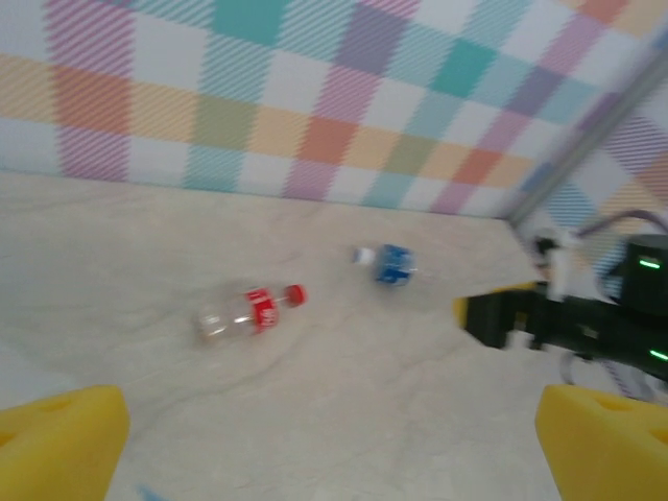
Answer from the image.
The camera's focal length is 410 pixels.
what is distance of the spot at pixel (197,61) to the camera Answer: Close to 0.539 m.
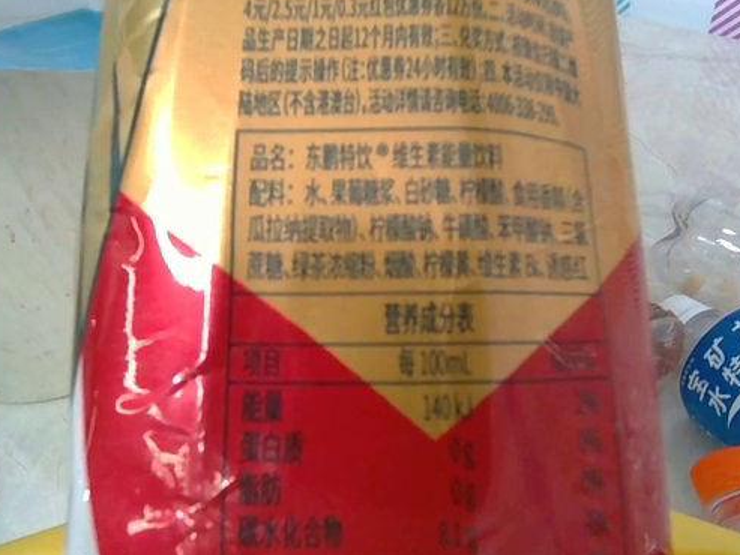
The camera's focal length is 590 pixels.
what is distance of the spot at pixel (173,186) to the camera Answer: Close to 0.059 m.
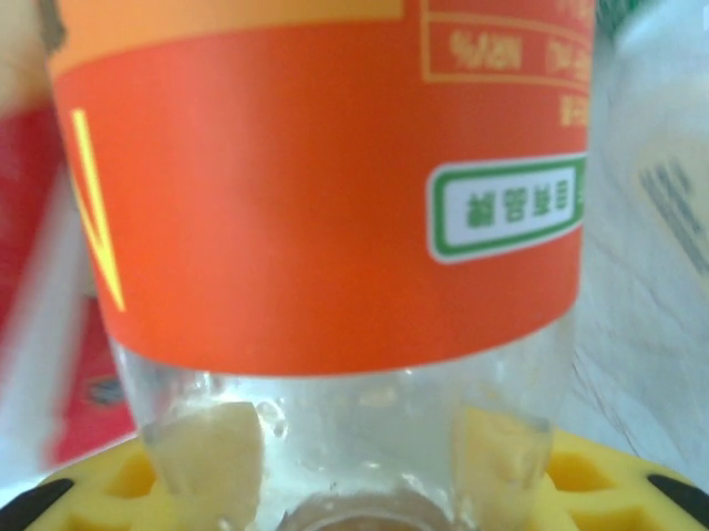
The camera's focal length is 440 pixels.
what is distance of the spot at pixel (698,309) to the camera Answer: Close to 0.119 m.
